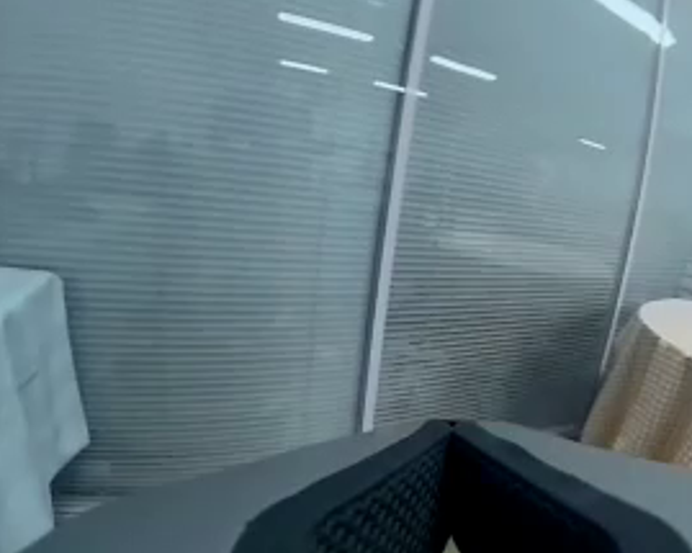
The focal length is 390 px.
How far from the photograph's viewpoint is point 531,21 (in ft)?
3.055

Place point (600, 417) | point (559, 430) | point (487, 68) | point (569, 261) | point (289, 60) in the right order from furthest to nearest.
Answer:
point (559, 430) > point (569, 261) > point (600, 417) > point (487, 68) > point (289, 60)

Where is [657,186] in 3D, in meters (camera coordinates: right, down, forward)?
(1.300, -0.366, 1.275)

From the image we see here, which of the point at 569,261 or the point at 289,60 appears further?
the point at 569,261

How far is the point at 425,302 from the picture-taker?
111.8cm

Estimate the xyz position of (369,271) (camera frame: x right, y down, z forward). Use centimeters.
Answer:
(6.0, -1.3, 104.9)

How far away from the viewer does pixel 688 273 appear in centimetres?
153.3

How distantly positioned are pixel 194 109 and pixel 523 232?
99.1 cm

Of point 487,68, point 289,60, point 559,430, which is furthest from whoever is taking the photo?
point 559,430

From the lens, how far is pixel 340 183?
95.7cm

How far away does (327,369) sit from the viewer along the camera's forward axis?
110.4 cm

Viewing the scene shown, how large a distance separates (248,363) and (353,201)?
498mm

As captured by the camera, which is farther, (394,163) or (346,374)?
(346,374)

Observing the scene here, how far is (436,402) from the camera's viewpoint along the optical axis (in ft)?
4.088

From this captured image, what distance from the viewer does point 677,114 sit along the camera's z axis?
3.958 feet

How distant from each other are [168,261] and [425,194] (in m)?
0.659

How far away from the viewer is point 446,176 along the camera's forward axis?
3.344ft

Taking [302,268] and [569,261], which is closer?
[302,268]

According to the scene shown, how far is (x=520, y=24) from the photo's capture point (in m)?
0.927

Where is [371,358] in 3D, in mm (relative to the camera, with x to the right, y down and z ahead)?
(68, 234, 1108)

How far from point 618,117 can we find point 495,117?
590mm

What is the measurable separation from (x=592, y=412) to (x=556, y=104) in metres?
1.061

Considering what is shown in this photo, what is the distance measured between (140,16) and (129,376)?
2.683 feet
